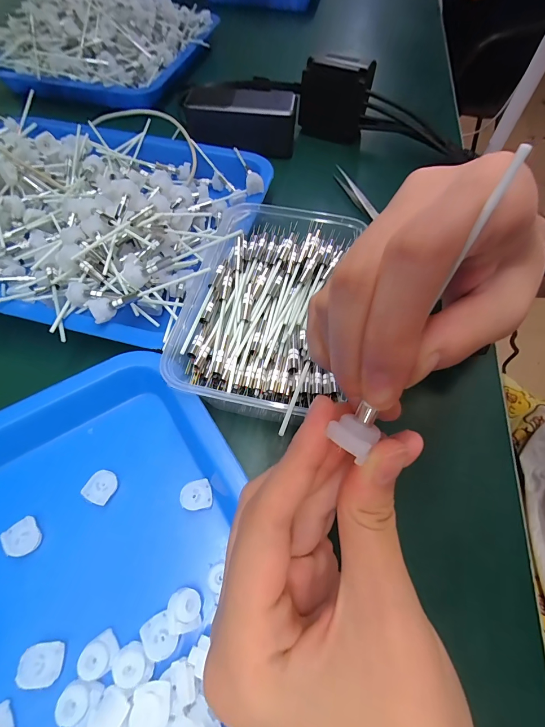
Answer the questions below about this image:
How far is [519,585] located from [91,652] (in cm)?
23.6

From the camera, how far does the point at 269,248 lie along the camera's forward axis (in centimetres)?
25.5

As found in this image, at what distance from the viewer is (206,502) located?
19.7 centimetres

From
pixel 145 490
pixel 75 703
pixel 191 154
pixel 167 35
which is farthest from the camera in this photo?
pixel 167 35

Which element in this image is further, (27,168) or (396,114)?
(396,114)

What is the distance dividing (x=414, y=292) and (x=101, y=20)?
0.620m

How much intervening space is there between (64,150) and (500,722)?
0.532m

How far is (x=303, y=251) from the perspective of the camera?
0.246 metres

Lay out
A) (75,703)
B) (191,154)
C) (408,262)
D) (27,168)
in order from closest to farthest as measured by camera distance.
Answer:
(408,262)
(75,703)
(27,168)
(191,154)

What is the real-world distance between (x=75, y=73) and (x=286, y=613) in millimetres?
645

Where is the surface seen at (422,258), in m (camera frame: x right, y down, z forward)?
(0.036, -0.025, 0.078)

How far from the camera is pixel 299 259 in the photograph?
0.246m

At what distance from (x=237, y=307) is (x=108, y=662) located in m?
0.206

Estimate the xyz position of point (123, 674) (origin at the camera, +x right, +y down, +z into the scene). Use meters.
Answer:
(-0.071, 0.147, 0.153)

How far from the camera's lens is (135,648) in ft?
0.526

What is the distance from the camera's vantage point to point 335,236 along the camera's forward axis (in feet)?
0.839

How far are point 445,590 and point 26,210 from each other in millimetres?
438

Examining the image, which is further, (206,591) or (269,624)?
(206,591)

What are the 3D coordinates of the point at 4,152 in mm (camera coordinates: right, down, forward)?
(-240, -189, 290)

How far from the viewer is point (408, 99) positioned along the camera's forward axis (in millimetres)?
554

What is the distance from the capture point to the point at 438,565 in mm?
200

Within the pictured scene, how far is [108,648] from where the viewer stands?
162 millimetres

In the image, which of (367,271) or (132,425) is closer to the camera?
(367,271)
